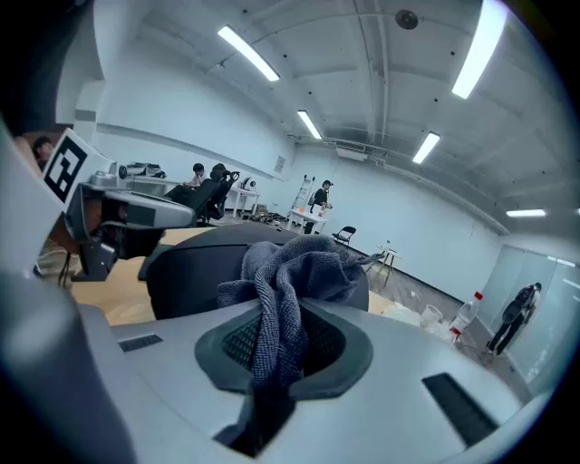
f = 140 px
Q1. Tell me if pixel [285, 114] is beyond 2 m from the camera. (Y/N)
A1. Y.

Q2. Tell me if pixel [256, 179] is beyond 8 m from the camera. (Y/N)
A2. N.

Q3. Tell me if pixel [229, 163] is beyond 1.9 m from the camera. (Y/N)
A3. Y.

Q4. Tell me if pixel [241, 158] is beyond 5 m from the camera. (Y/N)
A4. N.

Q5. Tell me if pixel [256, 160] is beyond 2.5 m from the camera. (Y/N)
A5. Y.

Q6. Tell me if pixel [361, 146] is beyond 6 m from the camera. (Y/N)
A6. N.

